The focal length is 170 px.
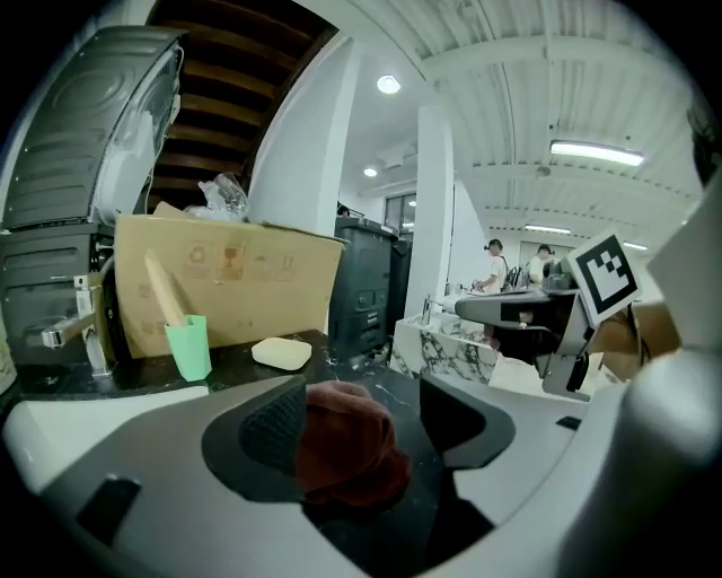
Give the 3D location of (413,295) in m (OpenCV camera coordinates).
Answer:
(0.372, 0.044, 1.318)

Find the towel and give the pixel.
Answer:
(344,441)

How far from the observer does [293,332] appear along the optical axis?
0.44 m

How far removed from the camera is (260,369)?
0.26 metres

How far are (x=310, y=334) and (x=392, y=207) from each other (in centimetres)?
761.3

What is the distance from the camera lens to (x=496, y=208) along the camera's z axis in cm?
349.1

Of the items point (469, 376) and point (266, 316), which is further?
point (469, 376)

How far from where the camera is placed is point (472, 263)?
17.353 feet

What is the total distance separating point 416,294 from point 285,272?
1.09m

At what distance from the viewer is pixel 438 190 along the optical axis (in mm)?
1138

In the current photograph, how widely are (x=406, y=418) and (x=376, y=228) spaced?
3.247 feet

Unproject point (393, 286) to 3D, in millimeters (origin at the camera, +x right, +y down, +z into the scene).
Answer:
(244, -31, 1526)

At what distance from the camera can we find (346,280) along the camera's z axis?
3.216 ft

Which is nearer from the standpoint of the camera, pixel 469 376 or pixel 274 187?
pixel 469 376

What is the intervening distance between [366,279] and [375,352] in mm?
567

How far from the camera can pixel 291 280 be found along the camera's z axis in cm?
38.9

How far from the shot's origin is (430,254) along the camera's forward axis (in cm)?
121.6

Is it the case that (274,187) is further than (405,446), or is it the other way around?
(274,187)
